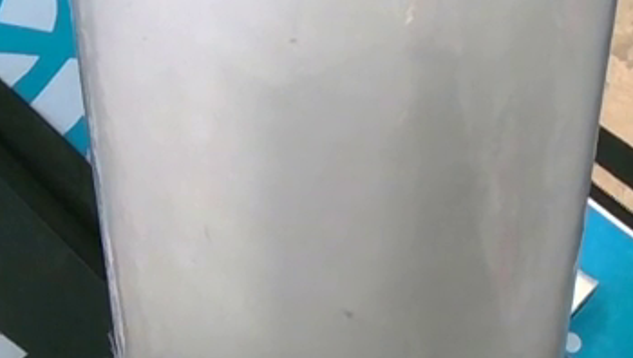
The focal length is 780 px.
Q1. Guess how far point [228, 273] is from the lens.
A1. 75 mm

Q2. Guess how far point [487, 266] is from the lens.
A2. 75 mm

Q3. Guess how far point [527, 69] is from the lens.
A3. 69 mm

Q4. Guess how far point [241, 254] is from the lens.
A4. 74 mm

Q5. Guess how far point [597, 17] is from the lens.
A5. 73 mm

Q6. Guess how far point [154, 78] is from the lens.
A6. 72 mm

